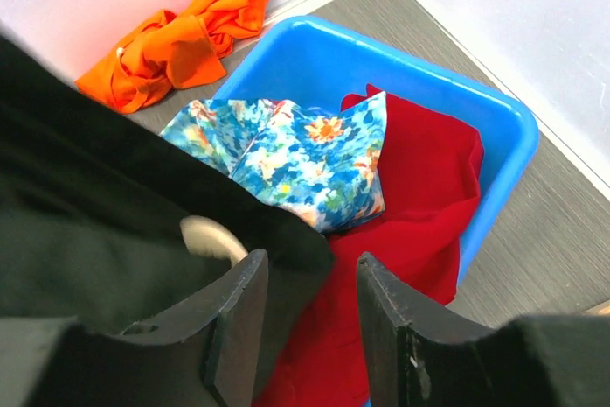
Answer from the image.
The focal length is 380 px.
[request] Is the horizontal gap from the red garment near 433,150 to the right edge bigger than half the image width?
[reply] No.
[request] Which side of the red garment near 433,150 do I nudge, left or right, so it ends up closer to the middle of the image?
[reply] Right.
